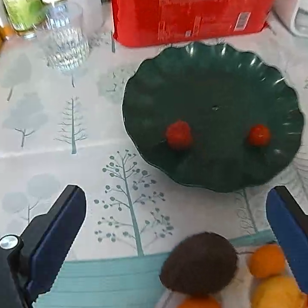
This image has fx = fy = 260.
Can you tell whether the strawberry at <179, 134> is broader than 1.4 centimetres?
yep
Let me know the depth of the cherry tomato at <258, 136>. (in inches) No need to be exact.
12 inches, roughly.
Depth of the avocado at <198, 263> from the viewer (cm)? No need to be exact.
Close to 20 centimetres.
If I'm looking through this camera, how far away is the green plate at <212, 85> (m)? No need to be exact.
Estimated at 0.38 metres.
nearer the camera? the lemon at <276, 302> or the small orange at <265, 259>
The lemon sits closer.
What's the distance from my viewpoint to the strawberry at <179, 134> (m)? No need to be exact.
0.30 metres or so.
